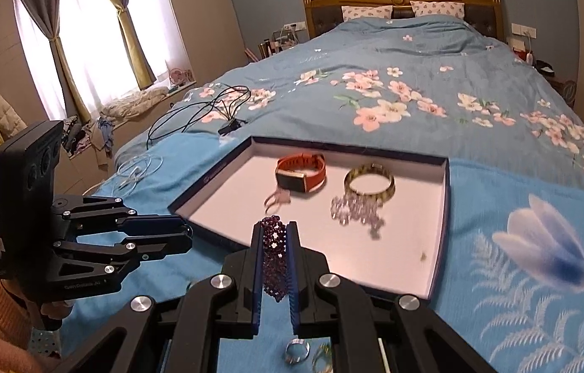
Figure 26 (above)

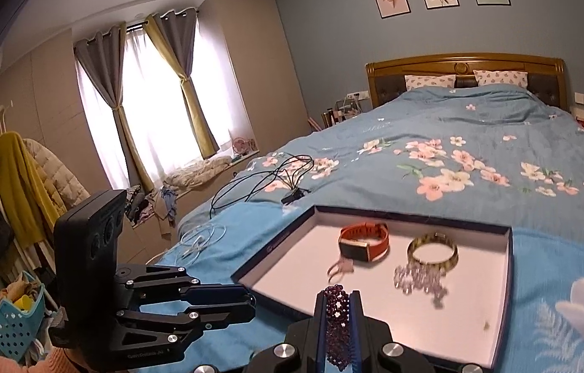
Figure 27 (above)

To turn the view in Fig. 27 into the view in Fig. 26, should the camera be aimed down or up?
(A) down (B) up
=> A
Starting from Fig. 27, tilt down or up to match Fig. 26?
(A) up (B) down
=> B
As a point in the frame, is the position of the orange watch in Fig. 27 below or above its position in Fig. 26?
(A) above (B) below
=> B
